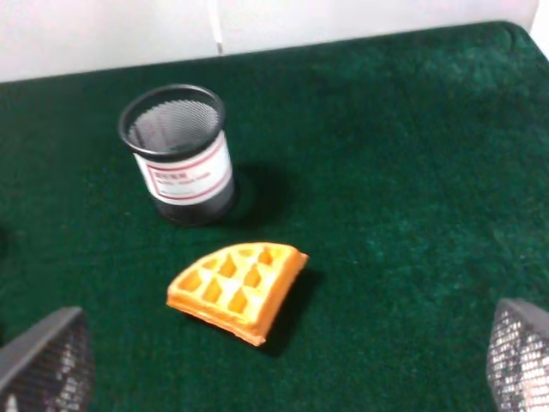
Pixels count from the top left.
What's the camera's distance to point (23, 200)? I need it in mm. 526mm.
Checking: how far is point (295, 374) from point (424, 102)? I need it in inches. 13.4in.
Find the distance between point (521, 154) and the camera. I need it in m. 0.515m.
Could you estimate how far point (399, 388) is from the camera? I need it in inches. 14.8in.
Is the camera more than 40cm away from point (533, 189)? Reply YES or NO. YES.
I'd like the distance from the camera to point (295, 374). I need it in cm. 38.9cm.
